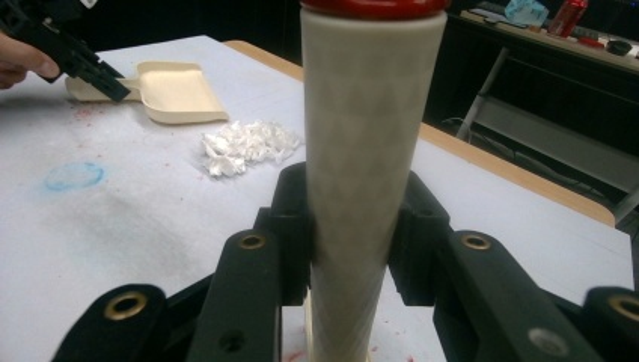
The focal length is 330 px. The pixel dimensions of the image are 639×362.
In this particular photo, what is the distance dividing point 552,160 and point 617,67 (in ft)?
3.31

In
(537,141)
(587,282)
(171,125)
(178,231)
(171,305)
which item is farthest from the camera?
(537,141)

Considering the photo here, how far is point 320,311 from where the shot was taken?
102 mm

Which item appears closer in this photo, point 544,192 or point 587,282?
point 587,282

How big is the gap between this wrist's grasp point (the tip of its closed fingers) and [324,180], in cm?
4.0

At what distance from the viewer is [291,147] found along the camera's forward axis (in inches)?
16.99

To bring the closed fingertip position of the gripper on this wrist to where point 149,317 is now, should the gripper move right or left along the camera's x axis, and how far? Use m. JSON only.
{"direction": "left", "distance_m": 0.037}

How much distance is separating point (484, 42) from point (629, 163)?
0.79 meters

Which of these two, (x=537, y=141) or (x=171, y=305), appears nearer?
(x=171, y=305)

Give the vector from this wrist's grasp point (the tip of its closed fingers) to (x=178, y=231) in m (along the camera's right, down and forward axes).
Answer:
(-0.135, 0.039, 0.182)

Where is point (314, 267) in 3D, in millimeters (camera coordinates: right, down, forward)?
(-1, 25, 94)

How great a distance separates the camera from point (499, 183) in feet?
1.45

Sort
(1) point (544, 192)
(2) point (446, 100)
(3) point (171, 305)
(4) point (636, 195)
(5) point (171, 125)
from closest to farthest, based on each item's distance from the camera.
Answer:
(3) point (171, 305)
(5) point (171, 125)
(1) point (544, 192)
(4) point (636, 195)
(2) point (446, 100)

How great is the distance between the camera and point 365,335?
0.11 m

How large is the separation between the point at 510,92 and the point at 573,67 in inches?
23.78

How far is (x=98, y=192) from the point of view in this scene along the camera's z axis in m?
0.31

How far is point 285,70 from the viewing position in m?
0.68

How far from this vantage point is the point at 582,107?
1364 millimetres

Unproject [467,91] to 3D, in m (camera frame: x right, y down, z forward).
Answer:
(0.762, -0.457, 1.670)

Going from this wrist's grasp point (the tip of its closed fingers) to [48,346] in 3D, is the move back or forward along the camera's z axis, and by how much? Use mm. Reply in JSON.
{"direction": "forward", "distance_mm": 95}

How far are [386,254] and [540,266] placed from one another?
0.33 meters

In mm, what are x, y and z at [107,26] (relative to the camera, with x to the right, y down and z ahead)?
(-784, -572, 1206)

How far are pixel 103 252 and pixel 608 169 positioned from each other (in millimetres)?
1814

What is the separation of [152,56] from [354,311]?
24.48 inches

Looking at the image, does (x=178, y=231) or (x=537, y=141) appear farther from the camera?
(x=537, y=141)

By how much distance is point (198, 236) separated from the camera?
294 mm

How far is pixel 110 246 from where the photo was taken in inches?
10.65
